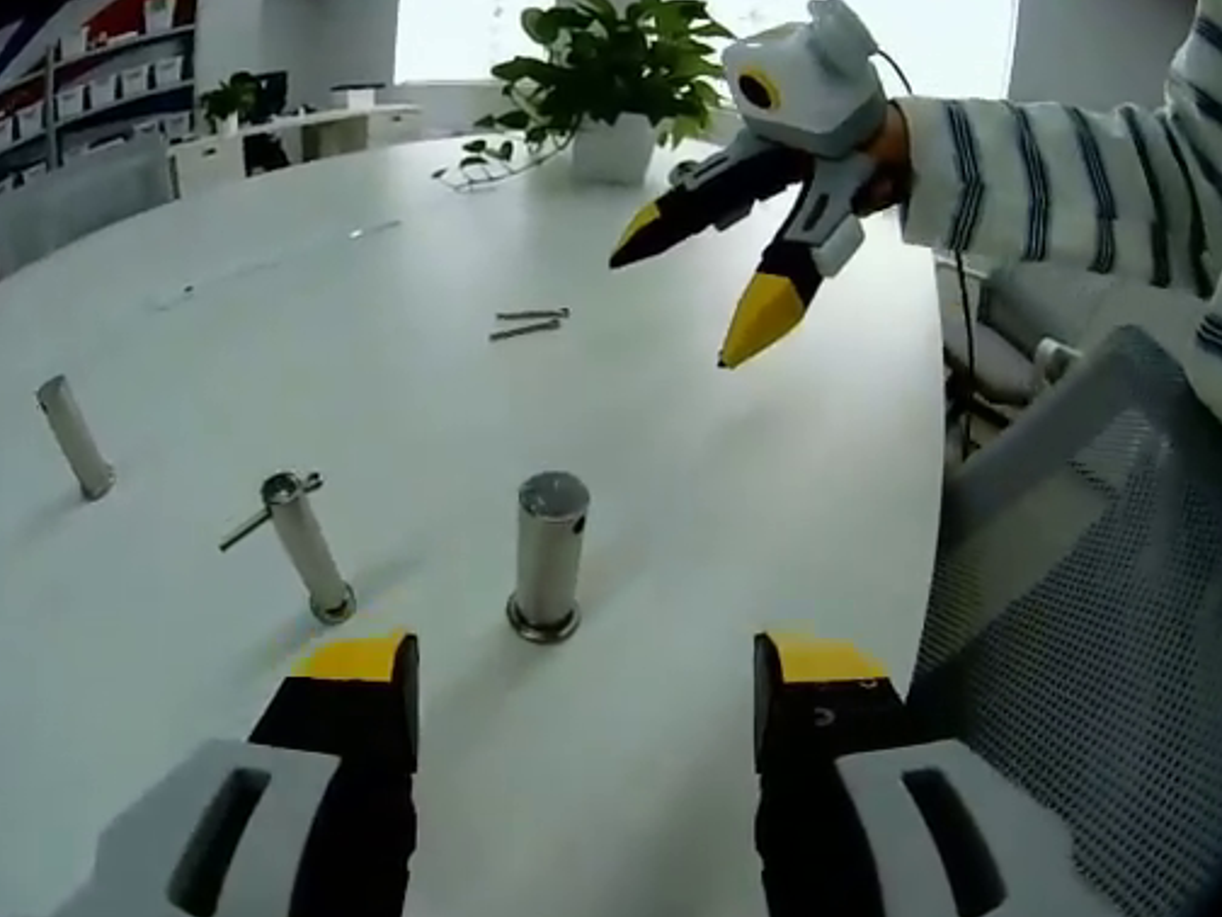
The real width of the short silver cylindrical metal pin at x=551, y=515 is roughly 0.7 inches.
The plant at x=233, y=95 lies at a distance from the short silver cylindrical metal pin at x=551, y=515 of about 132.8 inches.
